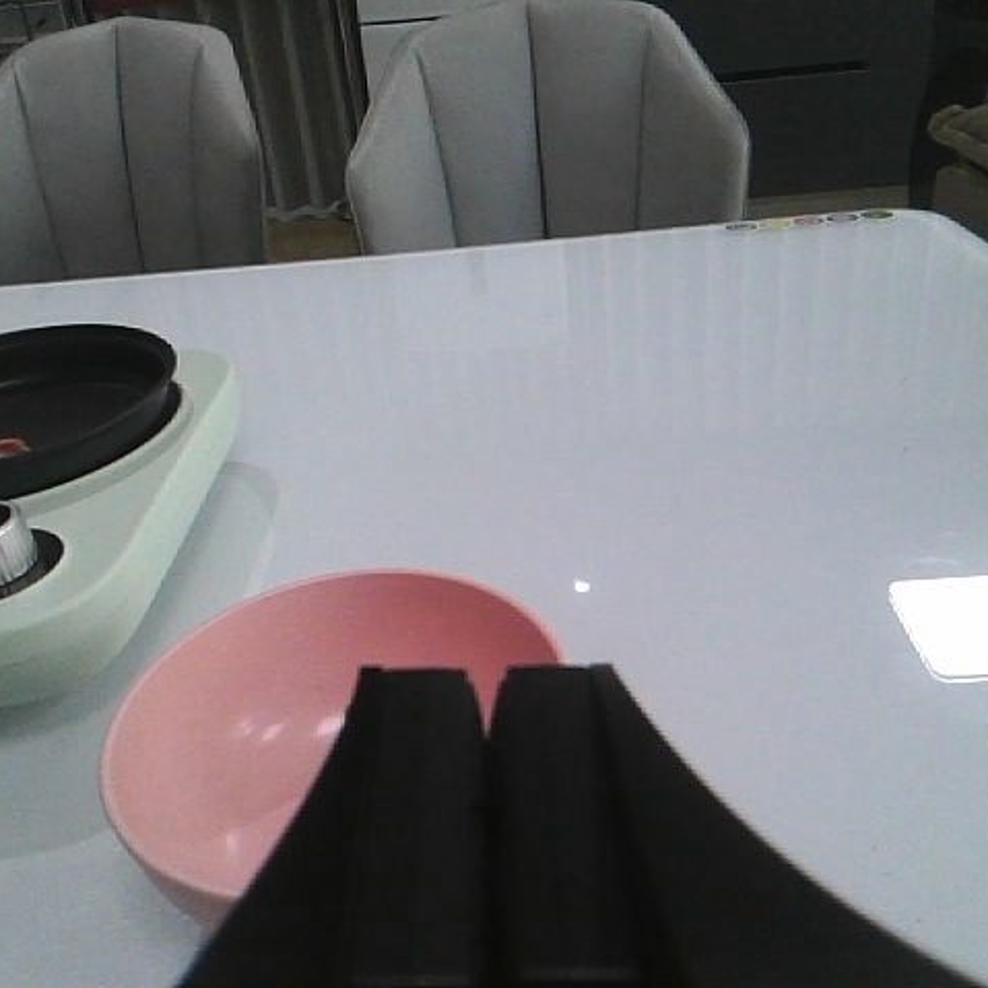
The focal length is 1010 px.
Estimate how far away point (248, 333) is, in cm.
75.7
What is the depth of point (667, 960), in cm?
6.8
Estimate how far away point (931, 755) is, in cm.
33.6
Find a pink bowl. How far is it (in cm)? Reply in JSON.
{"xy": [223, 731], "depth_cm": 32.6}
